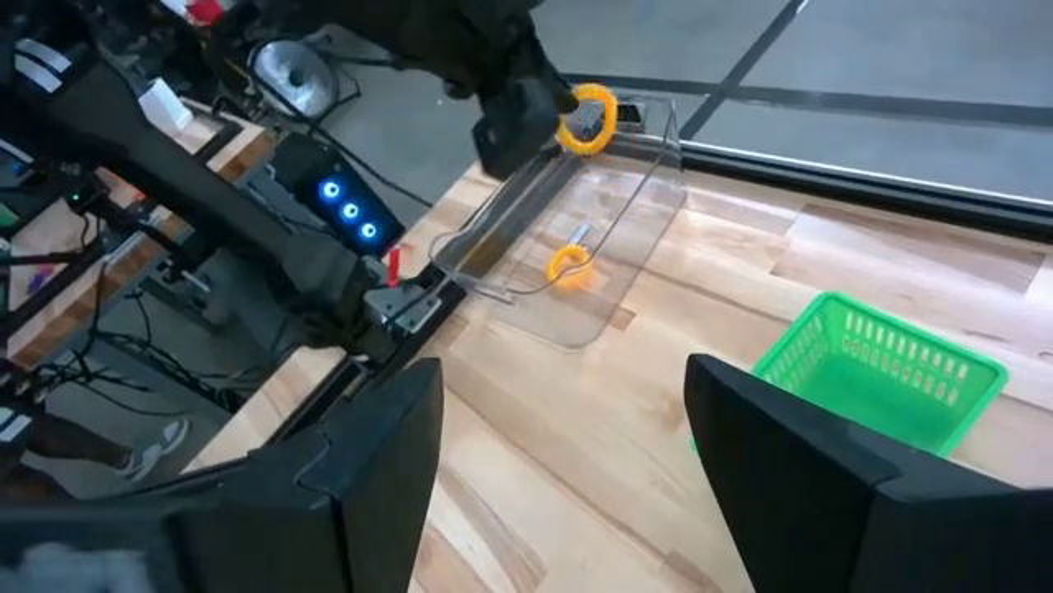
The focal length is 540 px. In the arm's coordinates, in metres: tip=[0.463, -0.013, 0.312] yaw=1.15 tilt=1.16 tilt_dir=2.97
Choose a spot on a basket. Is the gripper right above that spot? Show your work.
Basket: at (882, 373)
Spot straight below the gripper: below the picture
Error right in the picture: about 0.106 m
Error up in the picture: about 0.154 m
Picture right, in the arm's axes = (cos(yaw), sin(yaw)) = (cos(1.15), sin(1.15)) = (0.408, 0.913)
Picture up, in the arm's axes = (-sin(yaw), cos(yaw)) = (-0.913, 0.408)
Move = error right * picture right + error up * picture up = 0.106 * (0.408, 0.913) + 0.154 * (-0.913, 0.408) = (-0.097, 0.160) m
Goal = tip + move = (0.463, -0.013) + (-0.097, 0.160) = (0.366, 0.147) m
Distance to move = sqrt((-0.097)^2 + 0.160^2) = 0.187 m
Lined up (within 0.02 m)? 0.187 >= 0.02, so no
